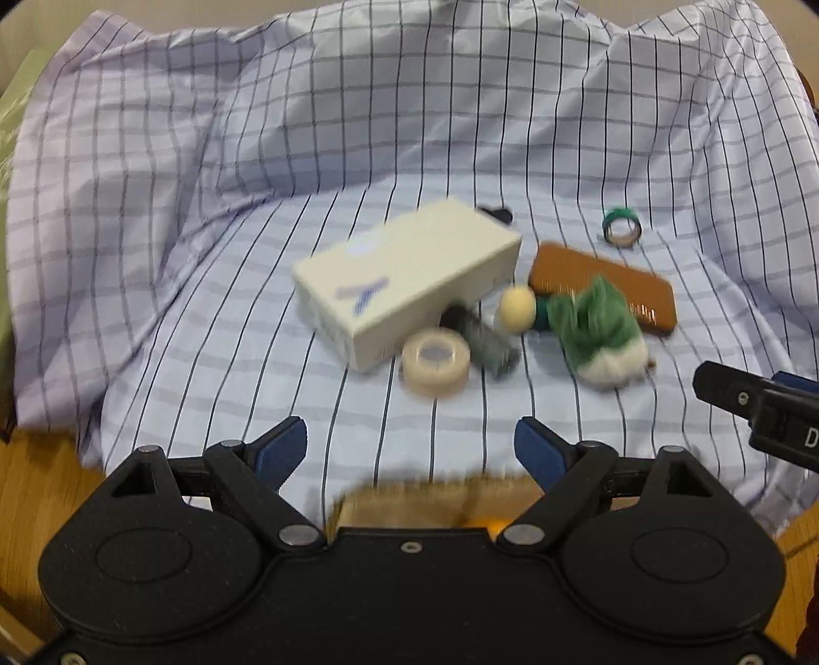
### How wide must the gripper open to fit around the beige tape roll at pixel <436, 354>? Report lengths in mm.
51 mm

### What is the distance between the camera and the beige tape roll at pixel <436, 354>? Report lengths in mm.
296 mm

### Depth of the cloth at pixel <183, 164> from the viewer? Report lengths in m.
0.333 m

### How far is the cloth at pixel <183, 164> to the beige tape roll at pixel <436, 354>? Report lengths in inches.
13.4 in

